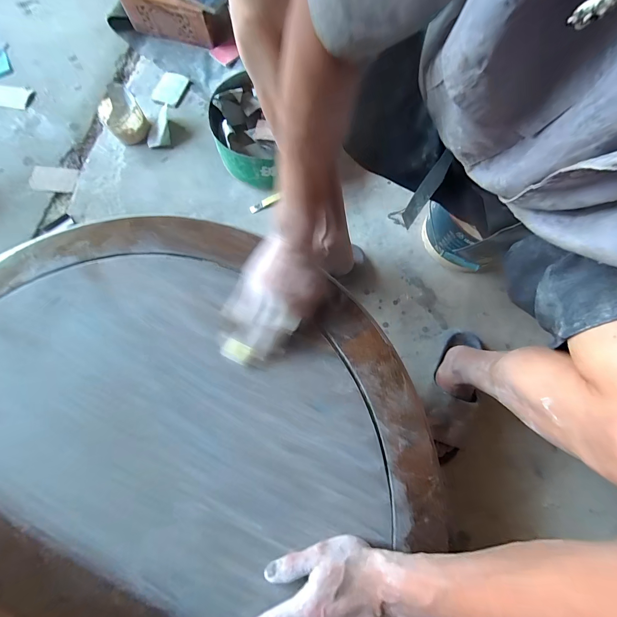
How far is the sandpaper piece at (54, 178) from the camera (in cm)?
74.4
